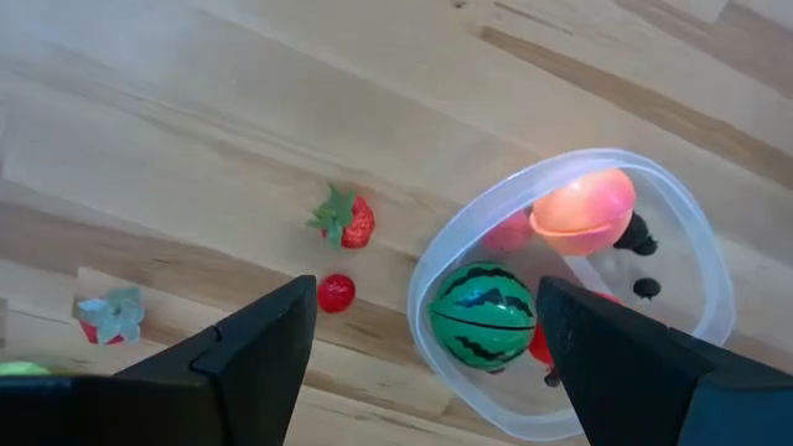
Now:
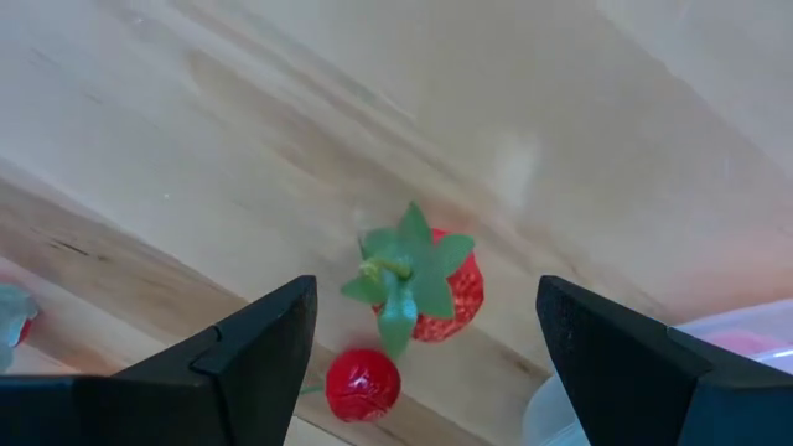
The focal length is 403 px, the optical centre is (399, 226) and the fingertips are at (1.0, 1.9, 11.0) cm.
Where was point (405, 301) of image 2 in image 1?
[337, 226]
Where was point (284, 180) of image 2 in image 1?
[272, 192]
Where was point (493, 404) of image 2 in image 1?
[400, 285]
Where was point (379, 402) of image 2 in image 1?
[345, 298]
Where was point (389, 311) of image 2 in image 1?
[333, 233]
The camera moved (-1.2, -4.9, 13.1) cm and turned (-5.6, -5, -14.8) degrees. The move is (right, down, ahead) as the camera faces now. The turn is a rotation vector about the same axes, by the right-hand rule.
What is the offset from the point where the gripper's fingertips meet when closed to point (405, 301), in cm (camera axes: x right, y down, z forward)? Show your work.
Same point in image 1: (337, 226)
Lens distortion: small
With the camera's turn undone = (337, 226) rotated by (5.6, 5, 14.8) degrees = (379, 176)
Parallax in y = 176 - 301 = -125 px
Pixels from centre = 176 - 226 = -50 px
Depth = (focal length * move down - pixels from centre * move ahead) / parallax = (403 * (-4.9) - (-50) * 13.1) / (-125) = (-1974.7 - (-655)) / (-125) = -1319.7 / (-125) = 10.6 cm
Right of the camera = (x - centre x) * depth / focal length = (405 - 399) * 10.6 / 403 = 0.2 cm
Down from the camera = (y - centre y) * depth / focal length = (301 - 226) * 10.6 / 403 = 2.0 cm
Offset = (right, down, depth) - fingertips = (0.2, 2.0, 10.6) - (1.0, 1.9, 11.0) = (-0.8, 0.1, -0.4) cm
Is that point where the fingertips would close? yes
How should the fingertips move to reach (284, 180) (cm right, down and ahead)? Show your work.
Same point in image 1: (272, 192)
Lens distortion: small
With the camera's turn undone = (272, 192) rotated by (5.6, 5, 14.8) degrees = (325, 127)
Parallax in y = 127 - 180 = -53 px
Pixels from centre = 127 - 226 = -99 px
Depth = (focal length * move down - pixels from centre * move ahead) / parallax = (403 * (-4.9) - (-99) * 13.1) / (-53) = (-1974.7 - (-1296.9)) / (-53) = -677.8 / (-53) = 12.8 cm
Right of the camera = (x - centre x) * depth / focal length = (284 - 399) * 12.8 / 403 = -3.7 cm
Down from the camera = (y - centre y) * depth / focal length = (180 - 226) * 12.8 / 403 = -1.5 cm
Offset = (right, down, depth) - fingertips = (-3.7, -1.5, 12.8) - (1.0, 1.9, 11.0) = (-4.7, -3.4, 1.8) cm
Is that point where the fingertips would close? no
